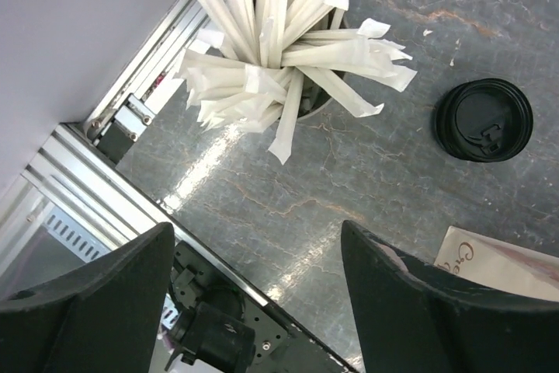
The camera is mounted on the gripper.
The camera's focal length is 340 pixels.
Would the gripper still be short of the paper bag at [498, 264] after advancing 20 cm in the direction it points? Answer yes or no.
no
What distance lies between the round black lid at [482, 128] and the tips of the gripper?
about 34.7 cm
What side-to-side motion aligns the claw with the paper bag at [498, 264]?
right by 24.5 cm
